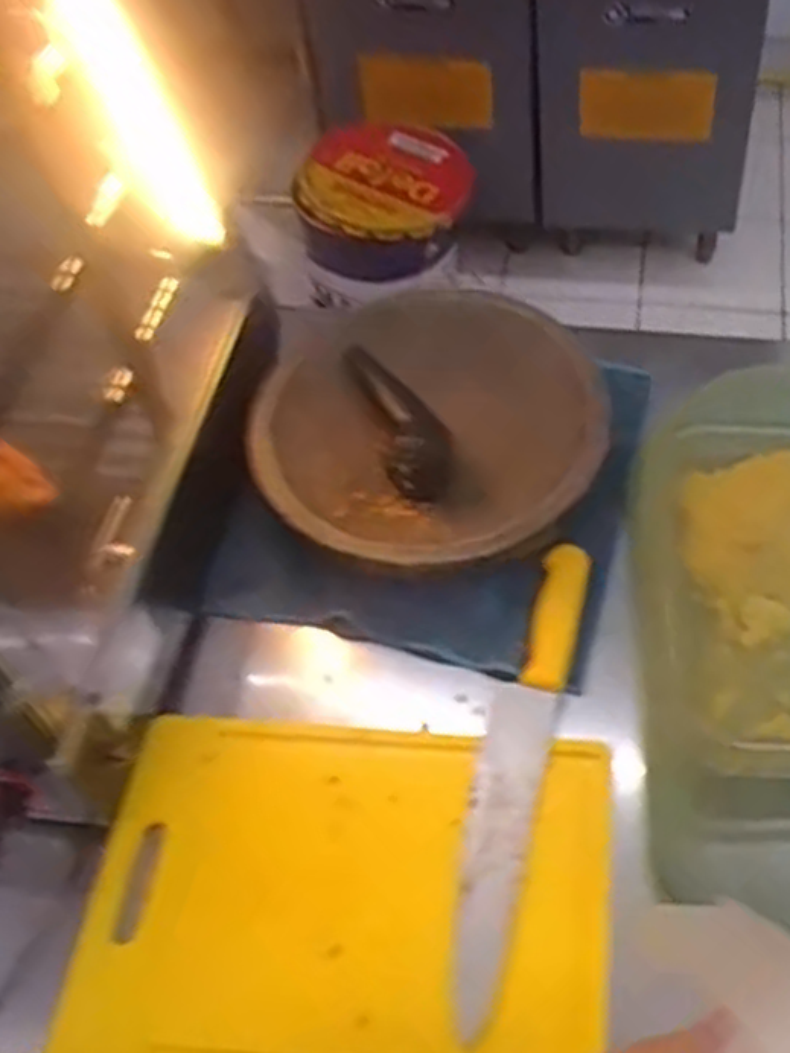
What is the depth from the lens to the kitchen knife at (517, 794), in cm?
79.6
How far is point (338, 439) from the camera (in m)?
0.870
